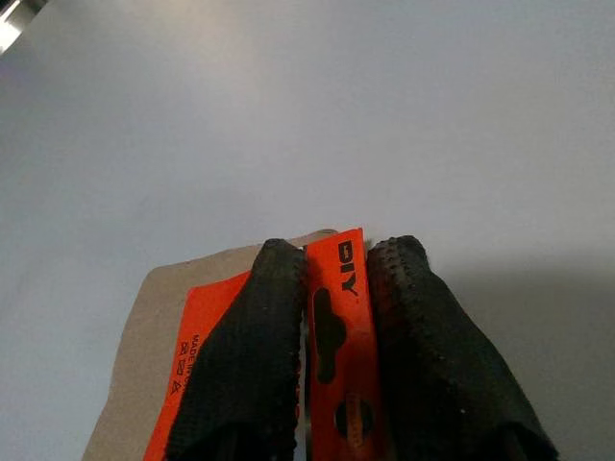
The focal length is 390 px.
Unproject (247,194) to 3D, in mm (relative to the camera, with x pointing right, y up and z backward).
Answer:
(-23, 12, -148)

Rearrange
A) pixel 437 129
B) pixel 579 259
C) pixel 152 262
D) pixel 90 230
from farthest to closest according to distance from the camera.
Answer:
pixel 90 230 > pixel 152 262 > pixel 437 129 > pixel 579 259

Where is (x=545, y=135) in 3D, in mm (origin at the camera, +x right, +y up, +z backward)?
(67, 25, -107)

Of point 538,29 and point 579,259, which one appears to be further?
point 538,29

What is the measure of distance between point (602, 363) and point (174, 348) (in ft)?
0.362

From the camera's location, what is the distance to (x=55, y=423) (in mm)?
128

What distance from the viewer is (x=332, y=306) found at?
8.5 cm

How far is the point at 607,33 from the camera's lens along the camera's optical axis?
0.115 m

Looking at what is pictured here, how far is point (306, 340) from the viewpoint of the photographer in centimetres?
8.6

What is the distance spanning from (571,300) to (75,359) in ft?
0.516

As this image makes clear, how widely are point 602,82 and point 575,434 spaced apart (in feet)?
0.306

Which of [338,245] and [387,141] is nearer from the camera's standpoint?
[338,245]

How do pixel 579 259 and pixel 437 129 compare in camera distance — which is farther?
pixel 437 129

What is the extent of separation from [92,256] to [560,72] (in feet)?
0.629

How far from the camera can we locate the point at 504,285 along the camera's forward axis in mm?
90

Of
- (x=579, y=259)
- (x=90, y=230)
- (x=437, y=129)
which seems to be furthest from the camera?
(x=90, y=230)

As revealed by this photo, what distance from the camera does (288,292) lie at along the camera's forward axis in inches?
3.10

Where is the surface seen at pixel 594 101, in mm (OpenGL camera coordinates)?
(80, 35, -106)

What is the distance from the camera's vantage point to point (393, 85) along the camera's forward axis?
143mm

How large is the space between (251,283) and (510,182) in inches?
2.93

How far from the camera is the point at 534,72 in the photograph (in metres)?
0.119

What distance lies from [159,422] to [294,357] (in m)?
0.057

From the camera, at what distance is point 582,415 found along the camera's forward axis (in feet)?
0.238
